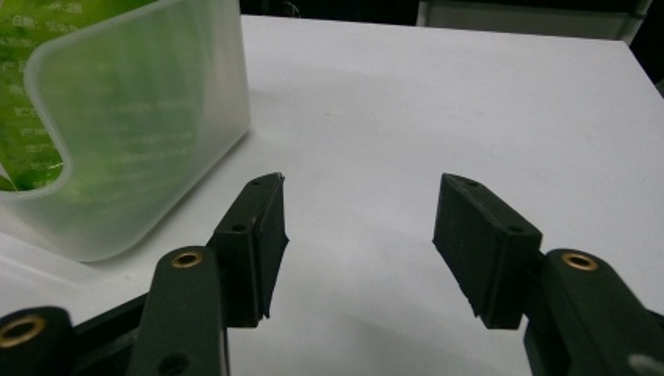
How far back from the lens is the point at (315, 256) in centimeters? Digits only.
15.1

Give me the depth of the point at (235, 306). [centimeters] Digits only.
7.6

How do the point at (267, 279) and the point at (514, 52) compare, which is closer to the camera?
point at (267, 279)

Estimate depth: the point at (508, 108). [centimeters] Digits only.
23.8

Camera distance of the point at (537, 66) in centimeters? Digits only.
28.6

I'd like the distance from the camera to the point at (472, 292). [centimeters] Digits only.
8.3

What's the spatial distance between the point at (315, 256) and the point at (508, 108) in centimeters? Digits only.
17.9

